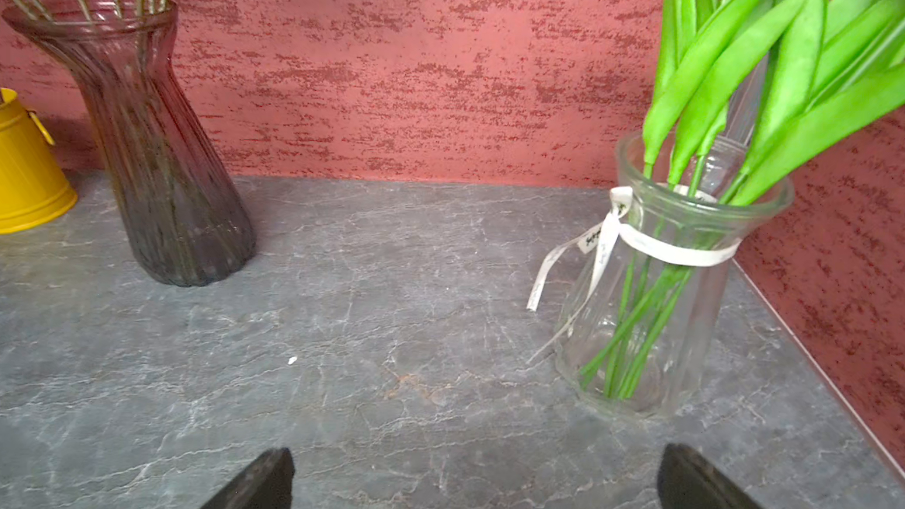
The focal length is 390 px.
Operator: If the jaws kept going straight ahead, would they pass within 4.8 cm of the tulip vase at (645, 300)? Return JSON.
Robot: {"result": false}
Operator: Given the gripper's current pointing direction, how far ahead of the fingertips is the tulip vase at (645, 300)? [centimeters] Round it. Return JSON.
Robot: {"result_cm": 14}
